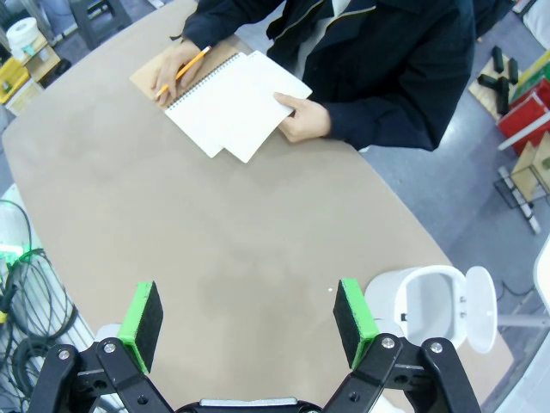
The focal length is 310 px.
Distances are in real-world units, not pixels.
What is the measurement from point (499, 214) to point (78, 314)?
2049 mm

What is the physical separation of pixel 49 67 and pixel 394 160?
6.841 feet

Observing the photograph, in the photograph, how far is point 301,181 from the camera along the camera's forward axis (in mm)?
555

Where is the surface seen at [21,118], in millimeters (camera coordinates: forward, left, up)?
(552, 618, 233)

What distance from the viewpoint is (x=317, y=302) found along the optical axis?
1.675 ft

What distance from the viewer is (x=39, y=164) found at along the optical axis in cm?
53.2

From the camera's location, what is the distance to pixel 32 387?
53.1 centimetres

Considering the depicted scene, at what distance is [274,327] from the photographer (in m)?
0.498

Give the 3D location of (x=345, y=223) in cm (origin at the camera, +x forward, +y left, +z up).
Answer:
(54.3, -12.4, -1.6)

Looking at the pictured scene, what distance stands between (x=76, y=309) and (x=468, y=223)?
71.05 inches

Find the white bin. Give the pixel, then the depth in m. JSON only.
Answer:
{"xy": [430, 306], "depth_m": 0.483}

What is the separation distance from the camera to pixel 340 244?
21.02 inches

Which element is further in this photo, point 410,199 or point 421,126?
point 410,199

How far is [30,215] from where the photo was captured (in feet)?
1.669

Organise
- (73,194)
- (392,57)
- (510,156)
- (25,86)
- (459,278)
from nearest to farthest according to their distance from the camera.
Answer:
1. (459,278)
2. (392,57)
3. (73,194)
4. (25,86)
5. (510,156)

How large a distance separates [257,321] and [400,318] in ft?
0.760

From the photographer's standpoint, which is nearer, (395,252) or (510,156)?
(395,252)

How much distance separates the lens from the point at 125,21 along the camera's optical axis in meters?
1.620
